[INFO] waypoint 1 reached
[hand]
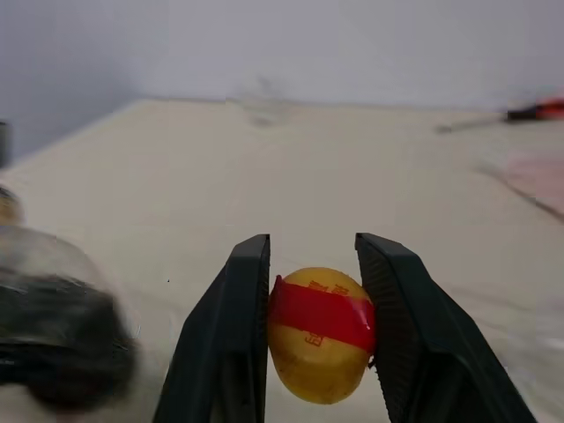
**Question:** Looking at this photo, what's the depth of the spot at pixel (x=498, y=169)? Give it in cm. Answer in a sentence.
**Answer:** It's about 41.0 centimetres away.

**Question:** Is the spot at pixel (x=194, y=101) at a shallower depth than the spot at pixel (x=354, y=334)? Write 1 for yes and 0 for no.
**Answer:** 0

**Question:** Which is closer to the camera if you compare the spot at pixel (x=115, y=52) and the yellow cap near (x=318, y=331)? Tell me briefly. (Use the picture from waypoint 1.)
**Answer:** Closer: the yellow cap near (x=318, y=331)

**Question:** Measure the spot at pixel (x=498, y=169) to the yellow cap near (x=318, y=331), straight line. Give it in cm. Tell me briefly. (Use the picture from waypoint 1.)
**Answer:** Best guess: 42.8 centimetres.

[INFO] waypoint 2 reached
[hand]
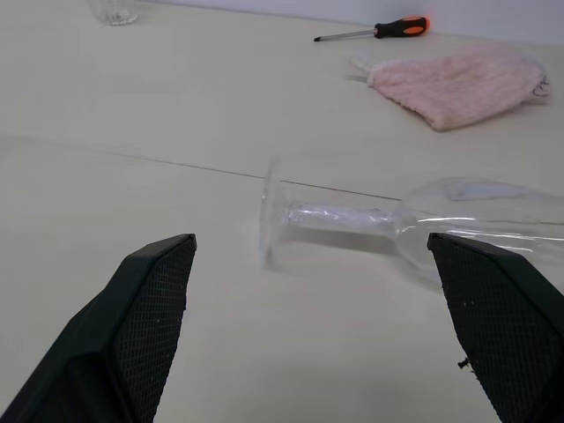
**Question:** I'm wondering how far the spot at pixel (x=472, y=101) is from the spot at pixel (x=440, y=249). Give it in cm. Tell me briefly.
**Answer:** Around 32.4 centimetres.

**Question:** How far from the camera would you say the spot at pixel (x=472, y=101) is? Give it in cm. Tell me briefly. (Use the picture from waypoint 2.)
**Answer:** Maybe 35.2 centimetres.

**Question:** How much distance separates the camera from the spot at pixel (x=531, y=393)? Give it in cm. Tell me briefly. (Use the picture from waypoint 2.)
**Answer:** Estimated at 6.2 centimetres.

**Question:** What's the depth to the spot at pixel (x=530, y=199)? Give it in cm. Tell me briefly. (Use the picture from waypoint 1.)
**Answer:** 35.8 centimetres, roughly.

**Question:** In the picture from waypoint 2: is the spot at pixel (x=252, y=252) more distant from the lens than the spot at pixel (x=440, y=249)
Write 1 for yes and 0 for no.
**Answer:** 1

